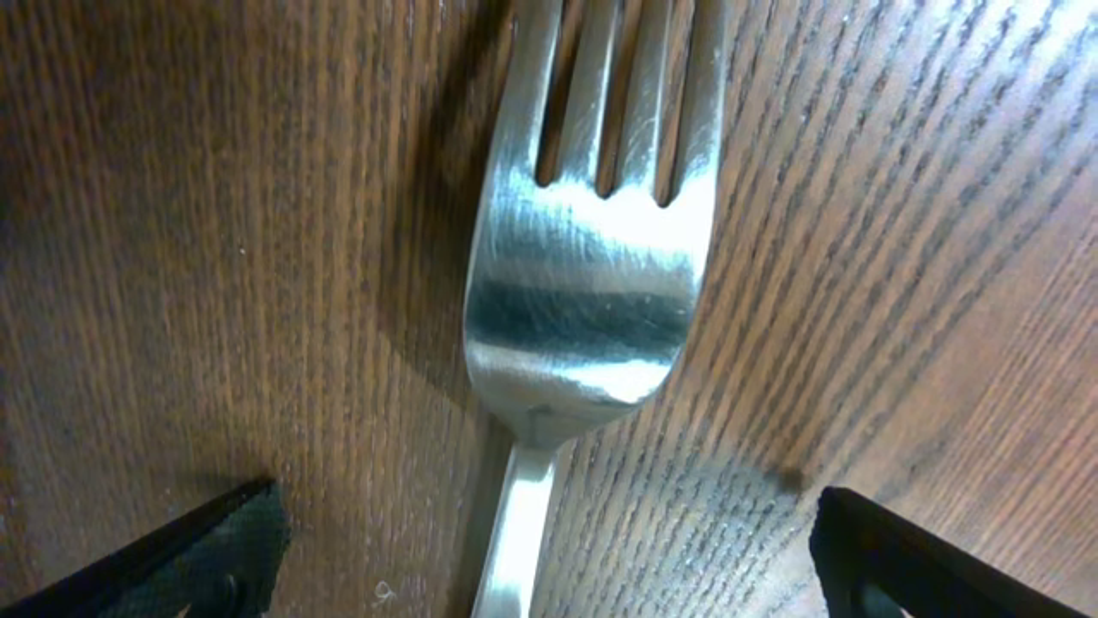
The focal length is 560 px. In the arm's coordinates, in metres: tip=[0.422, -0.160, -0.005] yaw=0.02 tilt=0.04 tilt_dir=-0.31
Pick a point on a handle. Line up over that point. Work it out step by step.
Handle: pixel (505, 593)
Spot straight below the gripper: (542, 510)
Error right in the image ≈ -0.007 m
Error up in the image ≈ -0.020 m
Image right, in the arm's axes = (cos(yaw), sin(yaw)) = (cos(0.02), sin(0.02)) = (1.000, 0.020)
Image up, in the arm's axes = (-sin(yaw), cos(yaw)) = (-0.020, 1.000)
Move = error right * image right + error up * image up = -0.007 * (1.000, 0.020) + (-0.020) * (-0.020, 1.000) = (-0.007, -0.020) m
Target = tip + move = (0.422, -0.160) + (-0.007, -0.020) = (0.415, -0.180) m
Distance to move = sqrt((-0.007)^2 + (-0.020)^2) = 0.021 m
Lined up already (within 0.02 m)? 0.021 >= 0.02, so no
